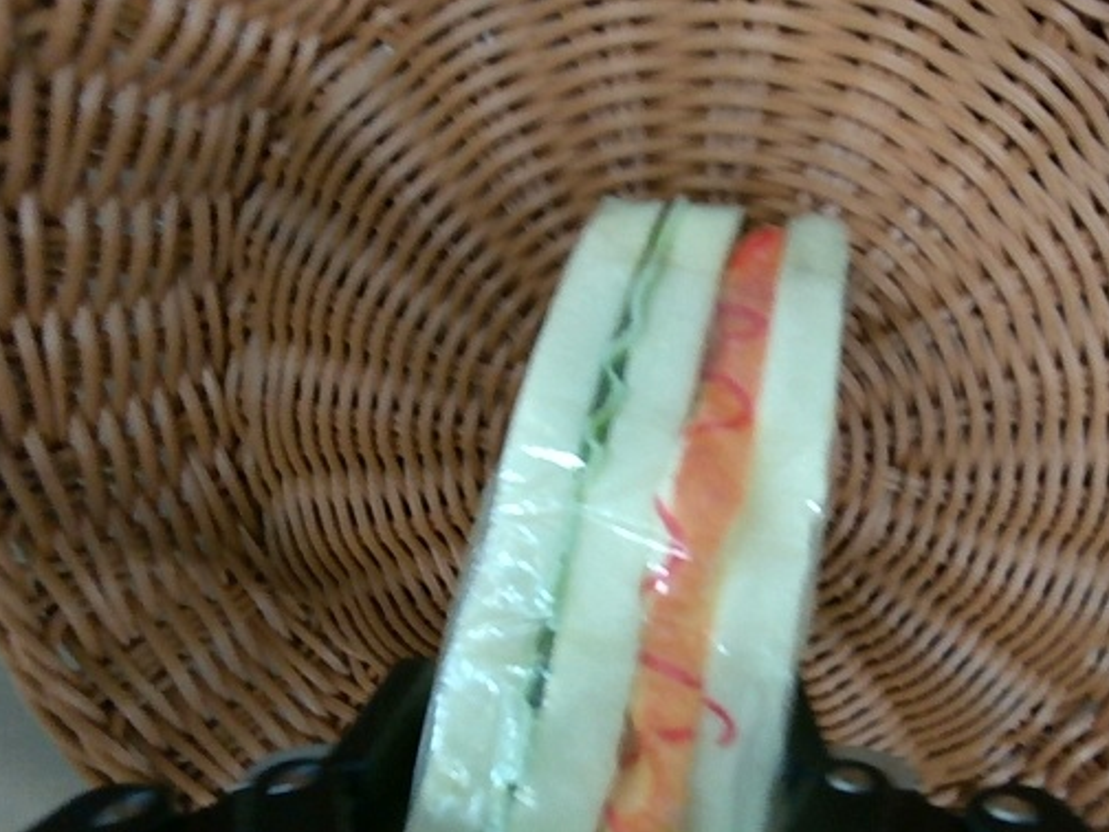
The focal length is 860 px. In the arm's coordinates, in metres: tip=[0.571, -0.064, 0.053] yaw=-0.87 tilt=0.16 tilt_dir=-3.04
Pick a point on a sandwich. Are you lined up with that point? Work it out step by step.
Sandwich: pixel (645, 588)
Going straight down, the gripper lands at: (600, 694)
Offset right in the picture ≈ 0.012 m
Offset up in the picture ≈ 0.038 m
Picture right, in the arm's axes = (cos(yaw), sin(yaw)) = (cos(-0.87), sin(-0.87)) = (0.645, -0.764)
Picture up, in the arm's axes = (-sin(yaw), cos(yaw)) = (0.764, 0.645)
Move = offset right · picture right + offset up · picture up = 0.012 · (0.645, -0.764) + 0.038 · (0.764, 0.645) = (0.037, 0.015) m
New position = tip + move = (0.571, -0.064) + (0.037, 0.015) = (0.608, -0.049) m
Distance to move = √(0.037² + 0.015²) = 0.040 m
Lined up (within 0.02 m)? 0.040 ≥ 0.02, so no
